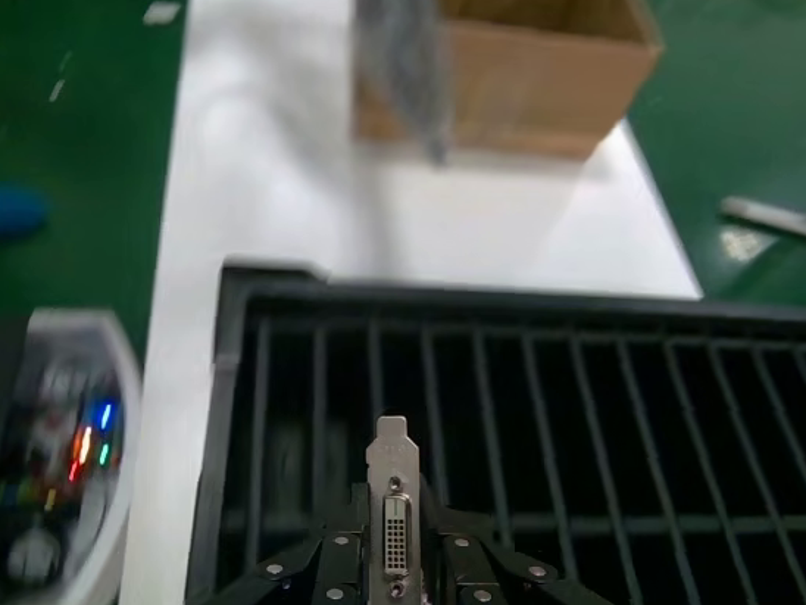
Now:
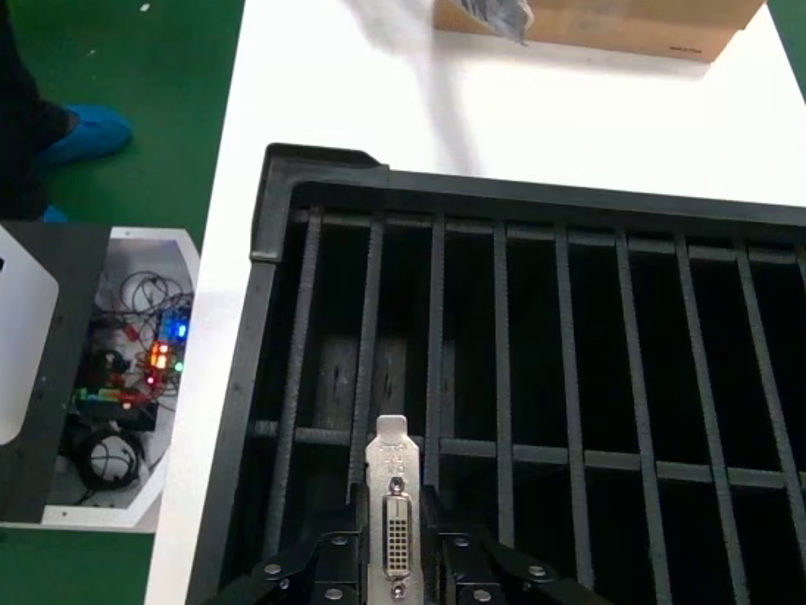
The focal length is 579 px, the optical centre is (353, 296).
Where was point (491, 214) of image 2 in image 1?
[418, 314]
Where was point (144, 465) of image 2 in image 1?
[69, 559]
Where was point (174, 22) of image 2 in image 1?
[89, 103]
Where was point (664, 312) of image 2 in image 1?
[563, 389]
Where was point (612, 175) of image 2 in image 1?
[512, 263]
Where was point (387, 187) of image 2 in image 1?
[329, 296]
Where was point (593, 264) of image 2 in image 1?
[504, 353]
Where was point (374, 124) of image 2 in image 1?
[304, 223]
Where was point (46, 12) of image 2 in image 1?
out of view
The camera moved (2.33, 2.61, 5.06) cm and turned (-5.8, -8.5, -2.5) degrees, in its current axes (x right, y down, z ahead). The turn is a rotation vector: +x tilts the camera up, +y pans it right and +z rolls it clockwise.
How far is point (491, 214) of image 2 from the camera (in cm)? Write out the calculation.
In image 1: (418, 314)
Lens distortion: small
Without the rotation = (418, 314) rotated by (5.8, 8.5, 2.5) degrees = (508, 260)
Disparity in y = 260 − 214 = 46 px
Pixels from centre = 260 − 296 = -36 px
Depth = (focal length × move down − pixels from centre × move ahead) ÷ disparity = (579 × 2.61 − (-36) × 5.06) ÷ 46 = (1511.19 − (-182.16)) ÷ 46 = 1693.35 ÷ 46 = 36.8 cm
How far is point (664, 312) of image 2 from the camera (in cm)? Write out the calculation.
In image 1: (563, 389)
Lens distortion: small
Without the rotation = (563, 389) rotated by (5.8, 8.5, 2.5) degrees = (660, 345)
Disparity in y = 345 − 312 = 33 px
Pixels from centre = 345 − 296 = 49 px
Depth = (focal length × move down − pixels from centre × move ahead) ÷ disparity = (579 × 2.61 − 49 × 5.06) ÷ 33 = (1511.19 − 247.94) ÷ 33 = 1263.25 ÷ 33 = 38.3 cm
